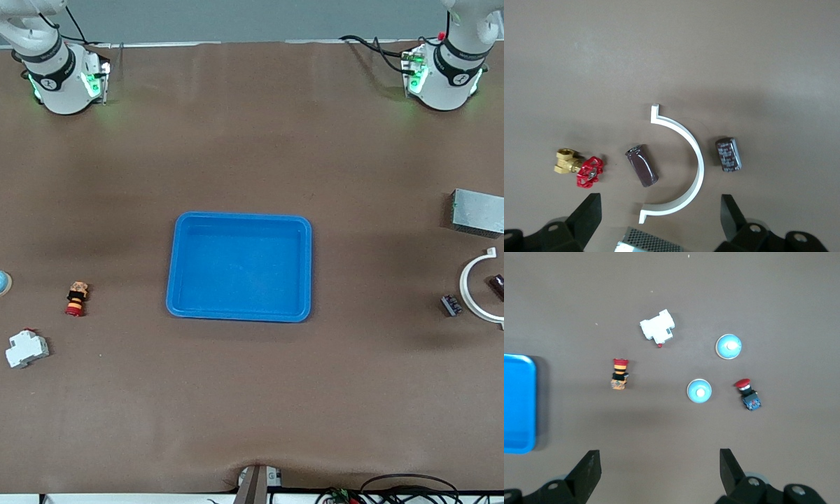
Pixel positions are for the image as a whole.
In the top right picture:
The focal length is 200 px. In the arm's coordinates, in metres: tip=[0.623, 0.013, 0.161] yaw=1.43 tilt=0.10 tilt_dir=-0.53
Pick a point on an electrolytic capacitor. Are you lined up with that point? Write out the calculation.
Electrolytic capacitor: at (642, 165)
Going straight down, the gripper lands at: (671, 147)
Gap right in the picture ~ -0.043 m
Gap up in the picture ~ -0.022 m
Picture right, in the arm's axes = (cos(yaw), sin(yaw)) = (cos(1.43), sin(1.43)) = (0.140, 0.990)
Picture up, in the arm's axes = (-sin(yaw), cos(yaw)) = (-0.990, 0.140)
Move = gap right * picture right + gap up * picture up = -0.043 * (0.140, 0.990) + (-0.022) * (-0.990, 0.140) = (0.016, -0.046) m
Target = tip + move = (0.623, 0.013) + (0.016, -0.046) = (0.639, -0.033) m
Distance to move = sqrt(0.016**2 + (-0.046)**2) = 0.049 m
Lined up (within 0.02 m)? 0.049 >= 0.02, so no
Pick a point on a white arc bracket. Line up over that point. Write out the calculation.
White arc bracket: at (700, 167)
Going straight down, the gripper lands at: (671, 147)
Gap right in the picture ~ 0.045 m
Gap up in the picture ~ -0.024 m
Picture right, in the arm's axes = (cos(yaw), sin(yaw)) = (cos(1.43), sin(1.43)) = (0.140, 0.990)
Picture up, in the arm's axes = (-sin(yaw), cos(yaw)) = (-0.990, 0.140)
Move = gap right * picture right + gap up * picture up = 0.045 * (0.140, 0.990) + (-0.024) * (-0.990, 0.140) = (0.030, 0.041) m
Target = tip + move = (0.623, 0.013) + (0.030, 0.041) = (0.653, 0.054) m
Distance to move = sqrt(0.030**2 + 0.041**2) = 0.051 m
Lined up to begin with (within 0.02 m)? 0.051 >= 0.02, so no
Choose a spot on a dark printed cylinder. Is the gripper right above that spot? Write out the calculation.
Dark printed cylinder: at (728, 154)
Going straight down, the gripper lands at: (671, 147)
Gap right in the picture ~ 0.085 m
Gap up in the picture ~ -0.003 m
Picture right, in the arm's axes = (cos(yaw), sin(yaw)) = (cos(1.43), sin(1.43)) = (0.140, 0.990)
Picture up, in the arm's axes = (-sin(yaw), cos(yaw)) = (-0.990, 0.140)
Move = gap right * picture right + gap up * picture up = 0.085 * (0.140, 0.990) + (-0.003) * (-0.990, 0.140) = (0.015, 0.084) m
Target = tip + move = (0.623, 0.013) + (0.015, 0.084) = (0.638, 0.097) m
Distance to move = sqrt(0.015**2 + 0.084**2) = 0.085 m
Lined up (within 0.02 m)? 0.085 >= 0.02, so no
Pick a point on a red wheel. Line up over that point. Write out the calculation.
Red wheel: at (583, 168)
Going straight down, the gripper lands at: (671, 147)
Gap right in the picture ~ -0.128 m
Gap up in the picture ~ -0.019 m
Picture right, in the arm's axes = (cos(yaw), sin(yaw)) = (cos(1.43), sin(1.43)) = (0.140, 0.990)
Picture up, in the arm's axes = (-sin(yaw), cos(yaw)) = (-0.990, 0.140)
Move = gap right * picture right + gap up * picture up = -0.128 * (0.140, 0.990) + (-0.019) * (-0.990, 0.140) = (0.001, -0.129) m
Target = tip + move = (0.623, 0.013) + (0.001, -0.129) = (0.624, -0.116) m
Distance to move = sqrt(0.001**2 + (-0.129)**2) = 0.129 m
Lined up to begin with (within 0.02 m)? 0.129 >= 0.02, so no
